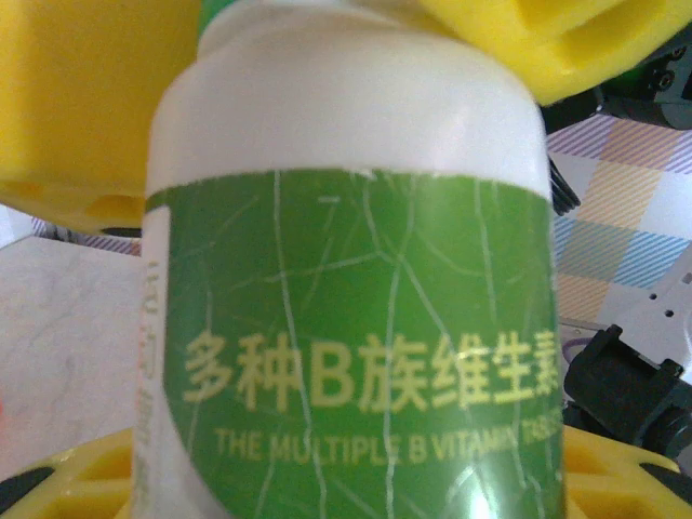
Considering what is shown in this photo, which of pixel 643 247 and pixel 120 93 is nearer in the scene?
pixel 120 93

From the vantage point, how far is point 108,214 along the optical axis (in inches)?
2.72

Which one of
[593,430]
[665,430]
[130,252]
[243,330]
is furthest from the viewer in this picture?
[130,252]

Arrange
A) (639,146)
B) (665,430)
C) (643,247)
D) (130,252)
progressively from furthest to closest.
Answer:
1. (130,252)
2. (643,247)
3. (639,146)
4. (665,430)

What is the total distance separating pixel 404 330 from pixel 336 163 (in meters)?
0.020

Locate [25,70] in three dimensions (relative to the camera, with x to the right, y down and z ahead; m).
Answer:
(-0.038, -0.023, 0.050)

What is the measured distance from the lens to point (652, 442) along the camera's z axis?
12.34 inches

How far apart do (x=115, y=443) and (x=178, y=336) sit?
0.032m

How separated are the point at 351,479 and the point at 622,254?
0.711 metres

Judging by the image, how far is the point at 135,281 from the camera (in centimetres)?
60.5

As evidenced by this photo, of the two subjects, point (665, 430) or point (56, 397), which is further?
point (56, 397)

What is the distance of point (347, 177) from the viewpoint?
48 millimetres

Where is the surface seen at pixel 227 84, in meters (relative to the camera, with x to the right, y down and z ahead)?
(-0.014, -0.021, 0.051)

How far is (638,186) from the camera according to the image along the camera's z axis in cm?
57.7

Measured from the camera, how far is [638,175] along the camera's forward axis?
0.572 m

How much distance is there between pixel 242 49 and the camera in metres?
0.052

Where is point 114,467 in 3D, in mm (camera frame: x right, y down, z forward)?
(-36, 33, 67)

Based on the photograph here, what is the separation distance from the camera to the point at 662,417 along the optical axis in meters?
0.311

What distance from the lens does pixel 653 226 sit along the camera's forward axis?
0.598 m

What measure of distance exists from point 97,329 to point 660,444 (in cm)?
55.9

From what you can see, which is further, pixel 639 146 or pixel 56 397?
pixel 639 146

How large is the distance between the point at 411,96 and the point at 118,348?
512mm

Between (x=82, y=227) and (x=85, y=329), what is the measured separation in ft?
1.659
